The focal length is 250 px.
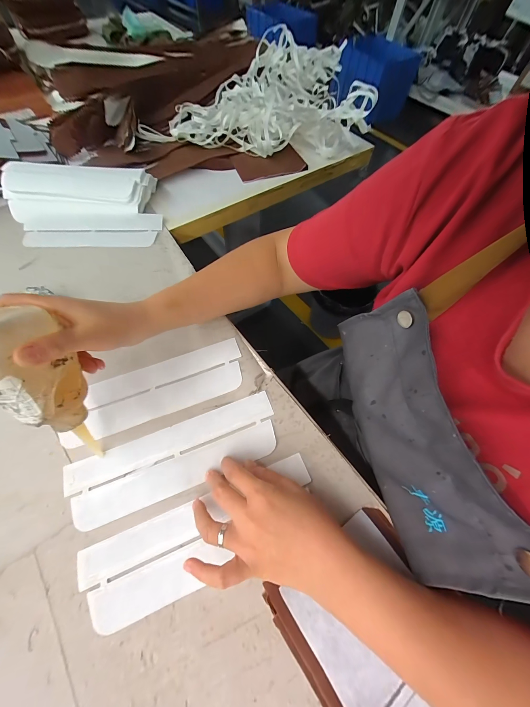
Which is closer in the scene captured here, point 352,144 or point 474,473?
point 474,473

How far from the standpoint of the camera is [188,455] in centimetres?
27.5

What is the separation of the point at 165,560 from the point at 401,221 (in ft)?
1.171

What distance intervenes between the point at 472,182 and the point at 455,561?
267 millimetres

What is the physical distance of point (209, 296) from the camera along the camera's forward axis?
318 mm

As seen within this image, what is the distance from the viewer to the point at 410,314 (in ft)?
0.653

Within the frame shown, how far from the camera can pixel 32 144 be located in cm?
48.5

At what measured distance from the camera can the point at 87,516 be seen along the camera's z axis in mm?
246

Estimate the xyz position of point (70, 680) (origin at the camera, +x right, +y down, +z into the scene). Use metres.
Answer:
(-0.155, 0.261, 0.198)

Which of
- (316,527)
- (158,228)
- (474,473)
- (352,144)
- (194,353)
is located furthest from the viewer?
(352,144)

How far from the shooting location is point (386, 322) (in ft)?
0.723

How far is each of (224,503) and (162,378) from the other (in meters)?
0.166

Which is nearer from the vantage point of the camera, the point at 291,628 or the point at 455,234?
the point at 455,234

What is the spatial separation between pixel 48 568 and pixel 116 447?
11.0 cm

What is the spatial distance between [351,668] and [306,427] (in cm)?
19.3

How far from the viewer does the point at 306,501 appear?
211mm

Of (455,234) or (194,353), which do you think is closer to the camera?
(455,234)

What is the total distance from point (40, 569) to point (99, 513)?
2.32 inches

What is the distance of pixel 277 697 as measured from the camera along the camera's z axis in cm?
19.8

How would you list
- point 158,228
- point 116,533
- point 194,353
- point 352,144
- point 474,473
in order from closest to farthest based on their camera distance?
point 474,473 < point 116,533 < point 194,353 < point 158,228 < point 352,144

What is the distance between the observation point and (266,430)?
0.284m

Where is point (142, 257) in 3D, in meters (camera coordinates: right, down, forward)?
(-0.196, -0.154, 0.398)

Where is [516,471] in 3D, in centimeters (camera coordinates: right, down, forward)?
(16.7, 7.8, 16.5)
